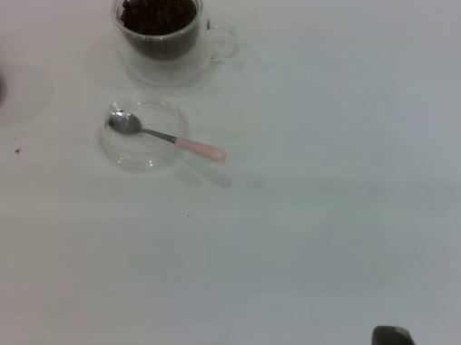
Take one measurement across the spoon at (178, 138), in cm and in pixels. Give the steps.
Actual size ≈ 12.3 cm
Edge pixels: (109, 118), (225, 152)
Apparent size = √((225 - 109)² + (152 - 118)²) = 121 px
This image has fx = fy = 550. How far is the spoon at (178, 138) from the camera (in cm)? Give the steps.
Distance from the camera = focal length × actual size / apparent size = 550 × 12.3 / 121 = 55.9 cm
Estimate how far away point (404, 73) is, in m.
0.609
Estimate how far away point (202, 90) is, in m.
0.588
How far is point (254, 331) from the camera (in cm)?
46.7
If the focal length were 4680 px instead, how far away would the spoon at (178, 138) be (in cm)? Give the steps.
Distance from the camera = focal length × actual size / apparent size = 4680 × 12.3 / 121 = 475.7 cm
